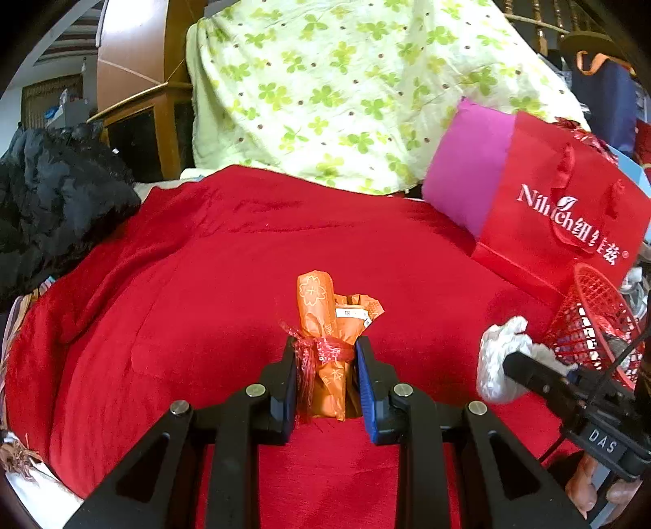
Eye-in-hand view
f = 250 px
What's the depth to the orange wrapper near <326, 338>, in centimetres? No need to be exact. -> Roughly 11 centimetres.
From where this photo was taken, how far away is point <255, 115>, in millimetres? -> Somewhere near 705 millimetres.
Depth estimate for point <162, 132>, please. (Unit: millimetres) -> About 645 millimetres from the camera.
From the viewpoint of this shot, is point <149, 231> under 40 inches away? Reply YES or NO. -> YES.
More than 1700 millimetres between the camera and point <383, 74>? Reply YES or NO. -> NO.
